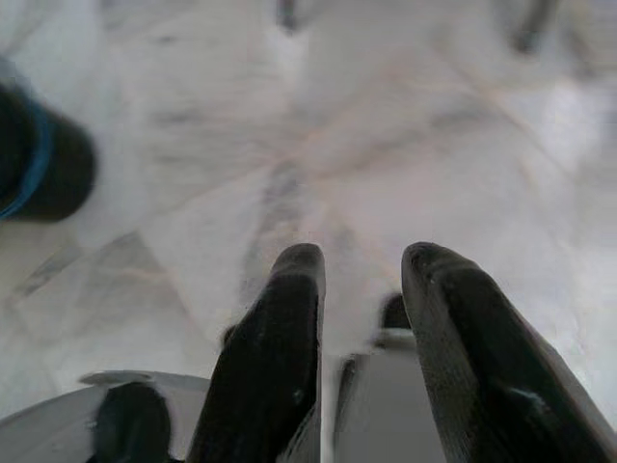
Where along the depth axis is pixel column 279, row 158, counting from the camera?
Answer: 706 mm
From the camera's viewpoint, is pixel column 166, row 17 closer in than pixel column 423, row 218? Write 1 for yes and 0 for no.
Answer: 0
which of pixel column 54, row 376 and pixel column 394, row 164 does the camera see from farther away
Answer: Pixel column 54, row 376
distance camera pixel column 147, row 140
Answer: 805 mm
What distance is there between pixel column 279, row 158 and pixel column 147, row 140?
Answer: 302 mm
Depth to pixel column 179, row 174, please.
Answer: 770 mm
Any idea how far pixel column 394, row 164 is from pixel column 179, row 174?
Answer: 416 mm
